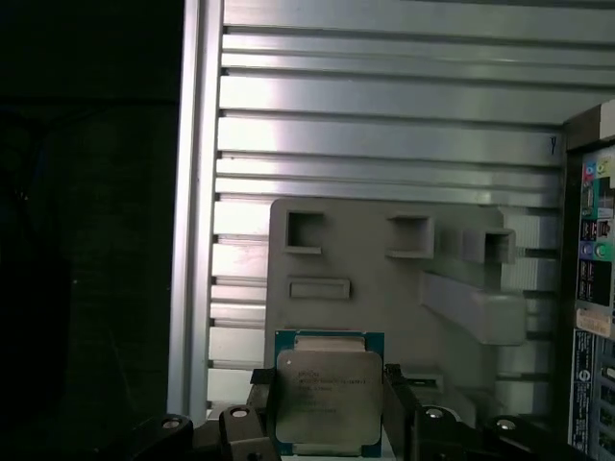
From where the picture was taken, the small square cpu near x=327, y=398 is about 0.151 m away.
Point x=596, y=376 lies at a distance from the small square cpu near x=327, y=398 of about 0.323 m.
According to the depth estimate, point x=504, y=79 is 0.361 m from the camera.
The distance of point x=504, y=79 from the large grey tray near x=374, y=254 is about 0.209 m.
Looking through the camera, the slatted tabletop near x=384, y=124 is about 0.362 m away.
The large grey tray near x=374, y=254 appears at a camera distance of 0.355 m.
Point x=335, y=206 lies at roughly 0.357 m from the camera.
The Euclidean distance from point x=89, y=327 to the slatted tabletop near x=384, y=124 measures 1.213 m.
